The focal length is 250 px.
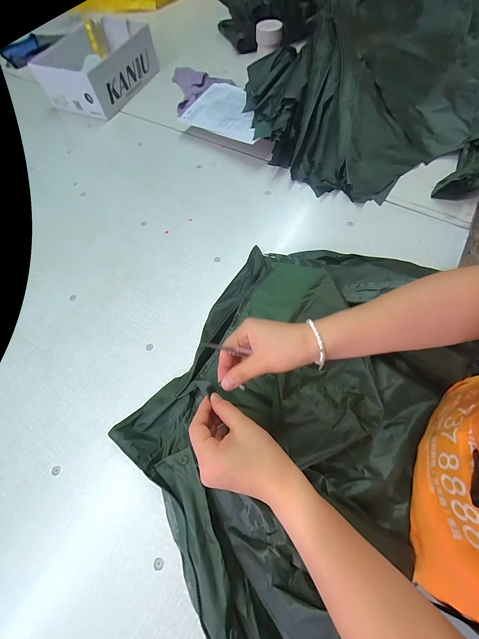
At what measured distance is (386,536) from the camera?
1.091 ft

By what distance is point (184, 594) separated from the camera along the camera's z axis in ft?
1.125

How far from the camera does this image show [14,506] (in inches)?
15.65

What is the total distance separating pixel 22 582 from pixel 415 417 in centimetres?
63.0

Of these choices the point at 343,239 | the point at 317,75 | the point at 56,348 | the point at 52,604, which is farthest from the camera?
the point at 317,75

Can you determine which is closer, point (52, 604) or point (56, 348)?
point (52, 604)

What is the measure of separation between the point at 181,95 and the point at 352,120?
23.01 inches

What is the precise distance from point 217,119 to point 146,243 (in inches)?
16.69

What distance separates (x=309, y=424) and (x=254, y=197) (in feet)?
1.780

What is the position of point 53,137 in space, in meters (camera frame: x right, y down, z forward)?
(-0.595, -0.580, 0.798)

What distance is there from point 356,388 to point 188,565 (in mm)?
359

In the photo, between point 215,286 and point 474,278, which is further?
point 215,286

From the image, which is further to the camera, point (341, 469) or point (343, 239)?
point (343, 239)

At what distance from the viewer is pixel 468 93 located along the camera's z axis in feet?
2.338

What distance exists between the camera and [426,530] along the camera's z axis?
32.8cm

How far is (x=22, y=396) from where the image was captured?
0.464 meters

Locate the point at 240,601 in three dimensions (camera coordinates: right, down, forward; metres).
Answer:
(0.001, 0.363, 0.321)

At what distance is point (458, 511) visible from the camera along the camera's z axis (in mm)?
284

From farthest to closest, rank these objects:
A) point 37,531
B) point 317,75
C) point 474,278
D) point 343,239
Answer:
point 317,75 > point 343,239 > point 37,531 > point 474,278

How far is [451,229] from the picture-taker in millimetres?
570

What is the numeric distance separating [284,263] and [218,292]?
6.04 inches

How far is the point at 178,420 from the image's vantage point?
42.7 centimetres

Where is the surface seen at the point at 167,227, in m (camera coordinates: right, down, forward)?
(-0.178, -0.227, 0.618)
